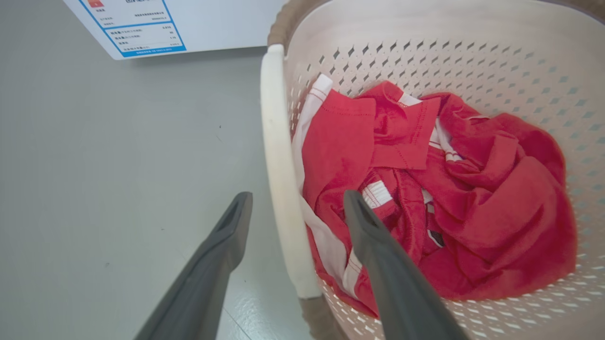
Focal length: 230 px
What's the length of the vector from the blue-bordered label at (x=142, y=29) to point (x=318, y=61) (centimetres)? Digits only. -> 17.4
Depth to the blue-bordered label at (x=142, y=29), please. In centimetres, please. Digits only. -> 20.9
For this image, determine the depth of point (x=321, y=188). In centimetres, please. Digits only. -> 20.0
